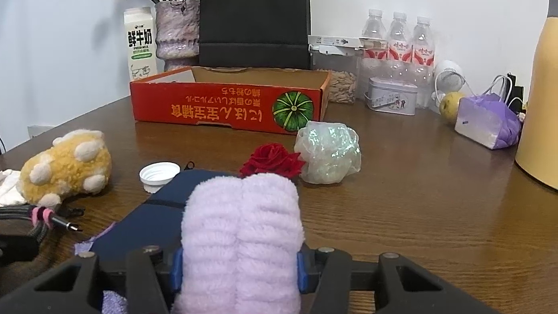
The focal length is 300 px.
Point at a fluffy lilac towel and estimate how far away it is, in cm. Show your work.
Position in the image: (241, 227)
Opposite edges: (181, 242), (299, 248)
Span in pixels = sqrt((299 - 181)^2 + (248 - 242)^2) = 118 px
Physical span ≈ 4.5 cm
Depth = focal length * physical span / span in pixels = 300 * 4.5 / 118 = 11.4 cm
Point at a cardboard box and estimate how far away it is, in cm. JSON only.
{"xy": [268, 100], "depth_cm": 41.4}
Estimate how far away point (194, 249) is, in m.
0.105
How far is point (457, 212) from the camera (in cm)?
23.3
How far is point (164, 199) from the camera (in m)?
0.218
